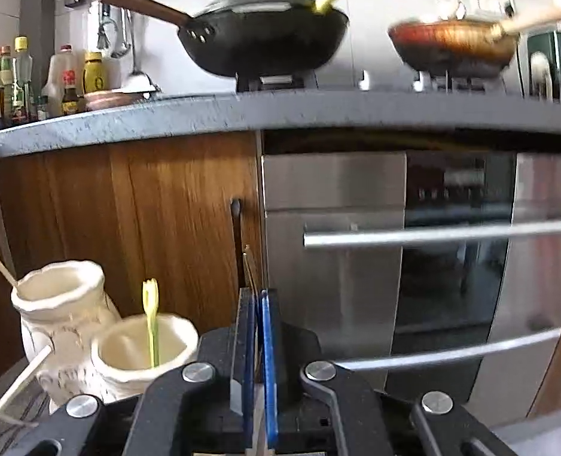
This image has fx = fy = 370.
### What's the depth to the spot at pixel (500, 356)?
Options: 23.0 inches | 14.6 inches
23.0 inches

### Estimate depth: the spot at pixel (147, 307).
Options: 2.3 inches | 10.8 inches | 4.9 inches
10.8 inches

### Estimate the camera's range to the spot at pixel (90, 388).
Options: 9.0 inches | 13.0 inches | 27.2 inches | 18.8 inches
9.0 inches

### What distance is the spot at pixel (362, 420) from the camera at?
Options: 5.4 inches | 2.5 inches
2.5 inches

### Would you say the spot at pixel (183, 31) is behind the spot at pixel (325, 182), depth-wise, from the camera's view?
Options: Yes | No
Yes

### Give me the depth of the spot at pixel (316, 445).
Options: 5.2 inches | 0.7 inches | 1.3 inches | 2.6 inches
2.6 inches

